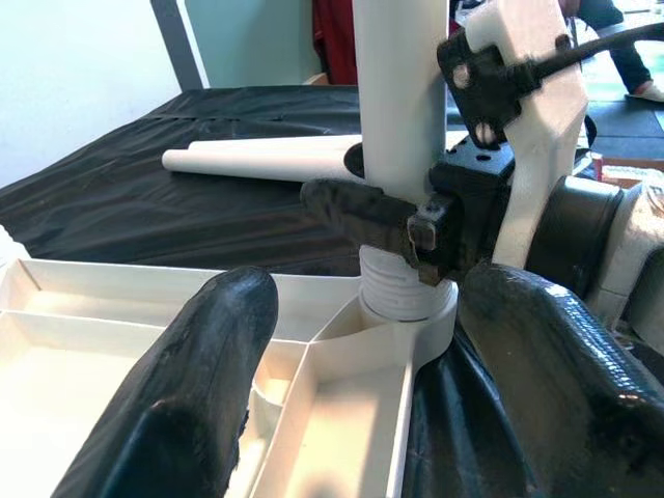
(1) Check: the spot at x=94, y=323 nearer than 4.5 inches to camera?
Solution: no
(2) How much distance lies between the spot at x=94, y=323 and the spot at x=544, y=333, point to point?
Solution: About 9.5 inches, straight-line.
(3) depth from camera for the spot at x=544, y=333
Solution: Roughly 2.7 inches.
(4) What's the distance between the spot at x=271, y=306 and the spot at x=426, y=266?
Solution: Around 3.4 inches, point to point.
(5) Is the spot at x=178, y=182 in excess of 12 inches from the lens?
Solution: yes
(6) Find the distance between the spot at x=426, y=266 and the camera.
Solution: Estimated at 6.5 inches.
